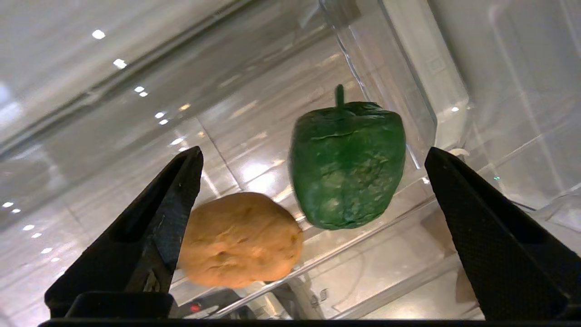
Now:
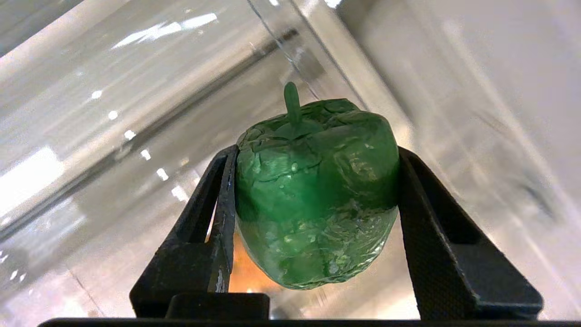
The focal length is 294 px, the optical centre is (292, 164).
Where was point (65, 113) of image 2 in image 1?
[18, 36]
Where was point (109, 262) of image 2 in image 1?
[87, 220]
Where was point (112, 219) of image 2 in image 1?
[90, 173]
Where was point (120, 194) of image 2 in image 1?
[99, 145]
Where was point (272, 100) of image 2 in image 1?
[290, 47]
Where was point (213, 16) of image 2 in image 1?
out of view
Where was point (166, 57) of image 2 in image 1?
out of view
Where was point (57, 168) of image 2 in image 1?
[16, 109]
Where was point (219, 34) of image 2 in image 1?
out of view
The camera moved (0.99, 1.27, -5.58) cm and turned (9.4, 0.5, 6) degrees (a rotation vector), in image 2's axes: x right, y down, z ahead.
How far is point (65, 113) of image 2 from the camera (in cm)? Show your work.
In image 1: (18, 36)
Lens distortion: small
Corrected for the turn = (18, 36) rotated by (-9.4, -0.5, -6) degrees = (17, 117)
Disparity in x = 17 - 65 = -48 px
Pixels from centre = 17 - 292 = -275 px
Depth = (focal length * move right - pixels from centre * move ahead) / disparity = (294 * 0.99 - (-275) * (-5.58)) / (-48) = (291.06 - 1534.5) / (-48) = -1243.44 / (-48) = 25.9 cm
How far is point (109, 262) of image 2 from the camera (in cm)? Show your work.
In image 1: (87, 220)
Lens distortion: small
Corrected for the turn = (87, 220) rotated by (-9.4, -0.5, -6) degrees = (82, 296)
Disparity in y = 296 - 262 = 34 px
Pixels from centre = 296 - 164 = 132 px
Depth = (focal length * move down - pixels from centre * move ahead) / disparity = (294 * 1.27 - 132 * (-5.58)) / 34 = (373.38 - (-736.56)) / 34 = 1109.94 / 34 = 32.6 cm
